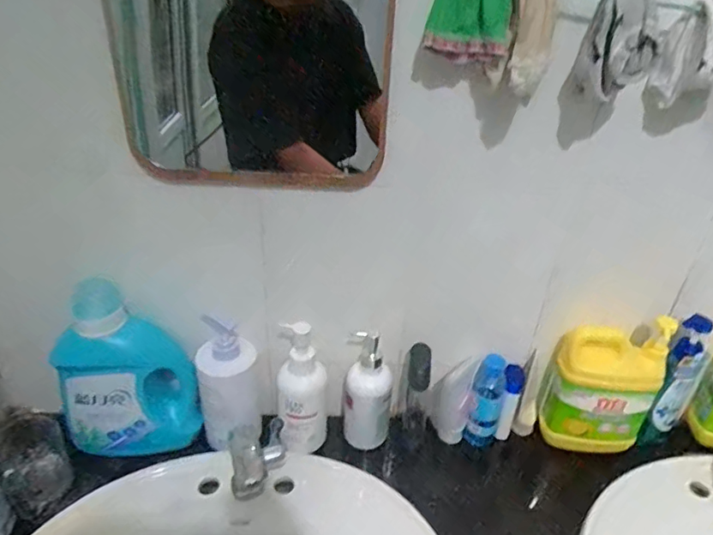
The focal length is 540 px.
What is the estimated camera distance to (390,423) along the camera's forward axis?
2.742 feet

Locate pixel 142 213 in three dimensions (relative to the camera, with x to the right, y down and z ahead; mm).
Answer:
(-265, -68, 692)

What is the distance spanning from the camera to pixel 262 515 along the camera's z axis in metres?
0.740

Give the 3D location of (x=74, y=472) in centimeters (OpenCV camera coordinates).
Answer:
(-38.2, 27.9, 75.9)

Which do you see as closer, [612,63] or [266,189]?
[612,63]

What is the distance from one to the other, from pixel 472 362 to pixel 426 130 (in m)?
0.348

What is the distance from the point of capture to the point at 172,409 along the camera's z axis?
80.5 cm

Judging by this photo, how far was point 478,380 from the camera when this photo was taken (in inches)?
31.34

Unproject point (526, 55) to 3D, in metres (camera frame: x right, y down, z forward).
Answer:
(0.164, -0.204, 0.506)

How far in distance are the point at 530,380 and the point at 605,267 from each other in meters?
0.211

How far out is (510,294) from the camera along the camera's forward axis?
30.25 inches

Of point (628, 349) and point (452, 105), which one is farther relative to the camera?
point (628, 349)

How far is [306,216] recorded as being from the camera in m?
0.719

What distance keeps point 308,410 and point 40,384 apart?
0.424m

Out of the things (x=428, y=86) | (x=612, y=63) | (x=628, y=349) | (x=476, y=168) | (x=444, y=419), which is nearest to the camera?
(x=612, y=63)

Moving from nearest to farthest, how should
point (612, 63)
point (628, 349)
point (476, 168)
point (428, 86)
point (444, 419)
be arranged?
point (612, 63)
point (428, 86)
point (476, 168)
point (628, 349)
point (444, 419)

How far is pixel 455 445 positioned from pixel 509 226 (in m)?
0.374

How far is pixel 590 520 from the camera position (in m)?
0.725

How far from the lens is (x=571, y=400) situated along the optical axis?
77.1 centimetres

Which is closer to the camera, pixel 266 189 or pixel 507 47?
pixel 507 47

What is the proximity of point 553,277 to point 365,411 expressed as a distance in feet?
1.092

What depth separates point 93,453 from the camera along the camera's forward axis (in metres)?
0.800

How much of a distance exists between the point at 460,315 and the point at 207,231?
37.8 cm
